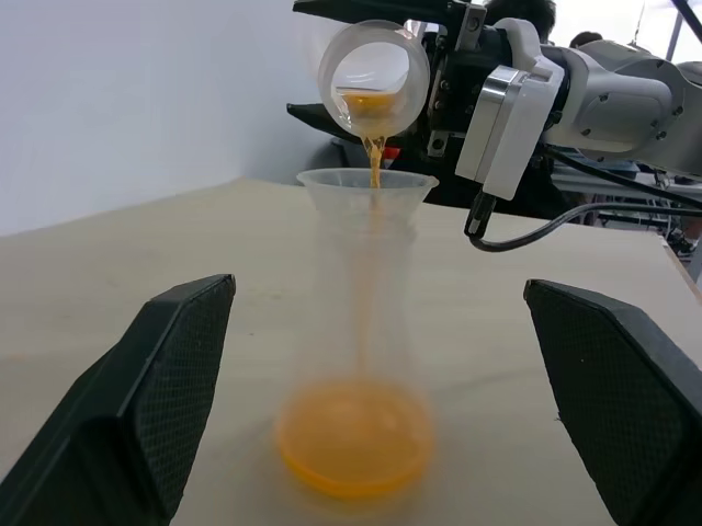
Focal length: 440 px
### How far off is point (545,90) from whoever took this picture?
6.8 in from the camera.

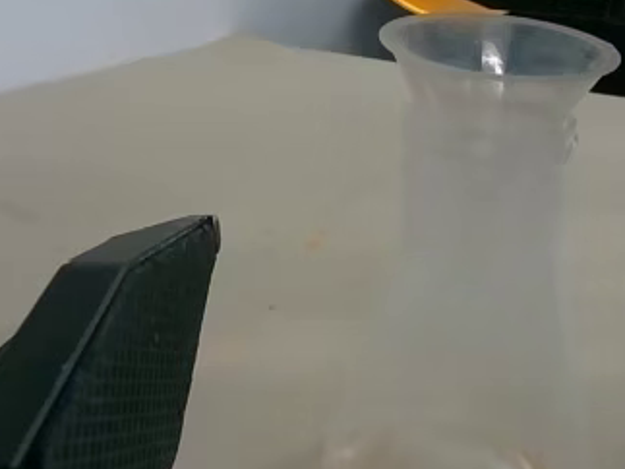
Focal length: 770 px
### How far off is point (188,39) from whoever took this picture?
33.5 in from the camera.

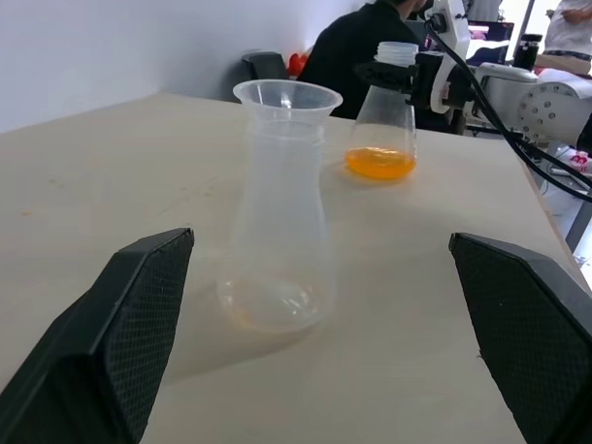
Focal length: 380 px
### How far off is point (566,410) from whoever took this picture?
2.4 in from the camera.

